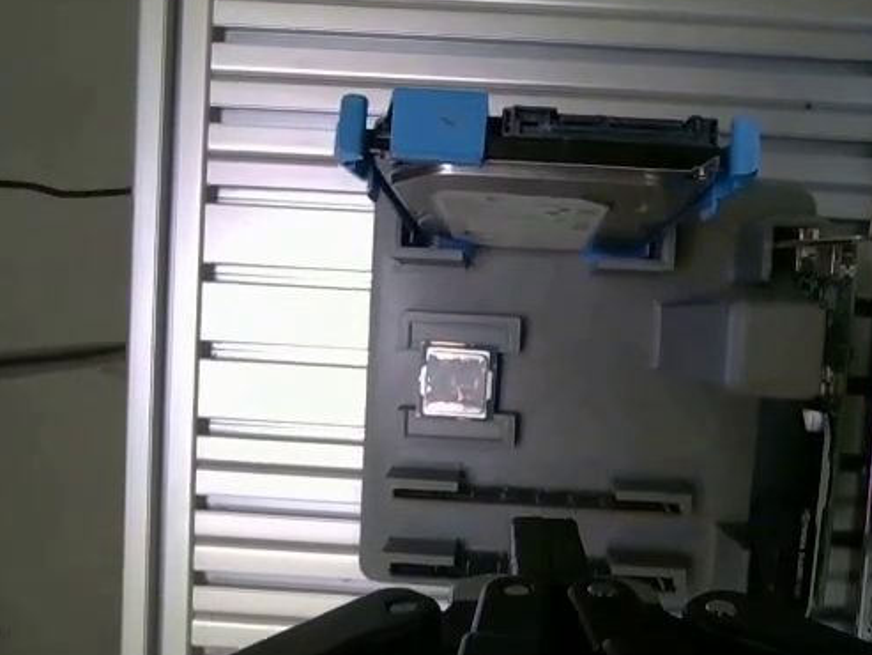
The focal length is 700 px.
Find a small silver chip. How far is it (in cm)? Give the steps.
Location: (455, 376)
Edge pixels: (419, 379), (493, 383)
Apparent span = sqrt((493 - 419)**2 + (383 - 379)**2) = 74 px
True span ~ 3.5 cm
Depth = focal length * true span / apparent span = 700 * 3.5 / 74 = 33.1 cm
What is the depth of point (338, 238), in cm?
35.0
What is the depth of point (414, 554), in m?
0.328
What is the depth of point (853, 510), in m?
0.355
